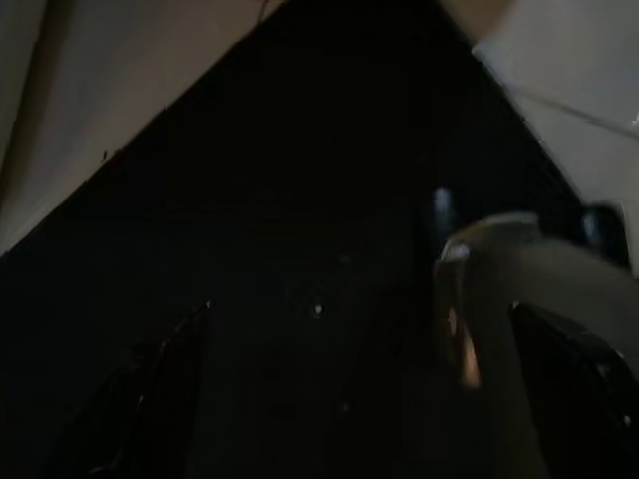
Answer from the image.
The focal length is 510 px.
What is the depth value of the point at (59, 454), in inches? 2.8 in.
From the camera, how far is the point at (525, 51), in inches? 25.2 in.
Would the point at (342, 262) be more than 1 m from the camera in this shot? No.
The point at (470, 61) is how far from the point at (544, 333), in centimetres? 61.3 cm.
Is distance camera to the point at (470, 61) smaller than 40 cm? No.
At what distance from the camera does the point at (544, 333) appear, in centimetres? 9.7 cm.
